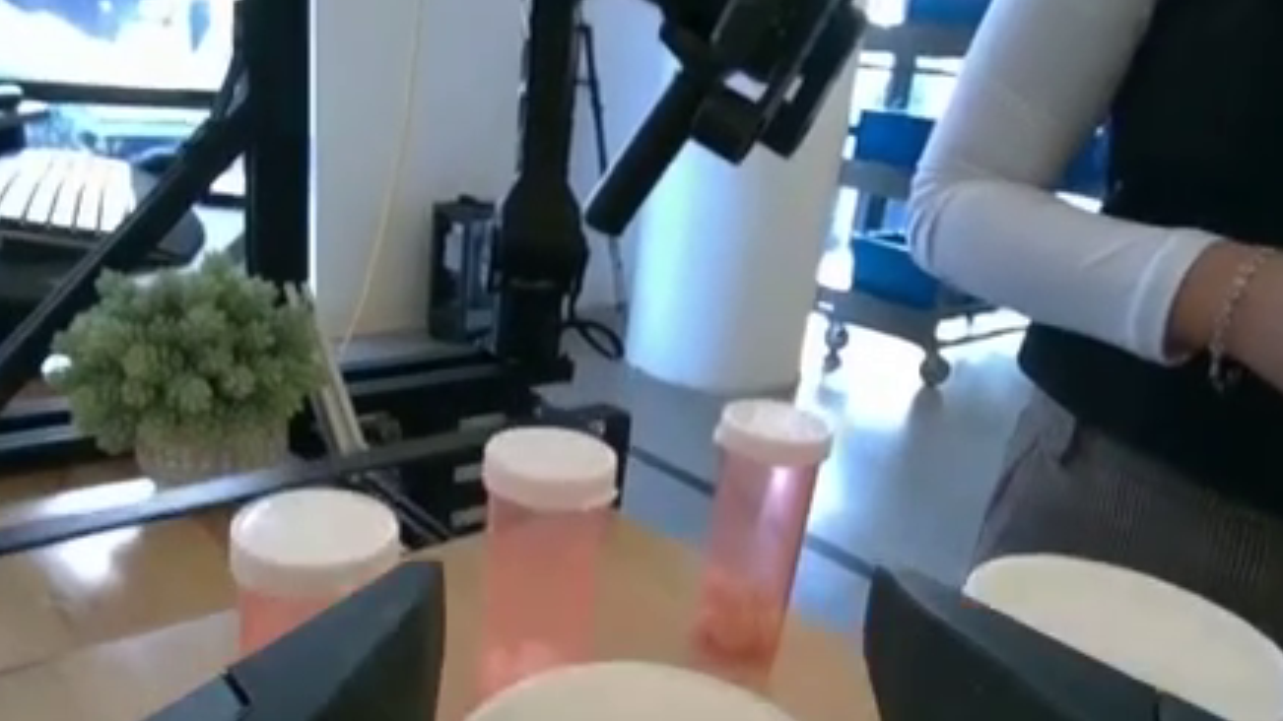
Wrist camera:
Question: Would the big white cap near x=311, y=536 make it through a 5 cm-wide passage? Yes or no?
Answer: yes

Question: depth from camera for the big white cap near x=311, y=536
I need it in centimetres.
Answer: approximately 16.3 cm

Question: From where this photo was taken, how far away is the white sleeve near x=1086, y=270? I need it in centimetres.
Answer: approximately 57.9 cm

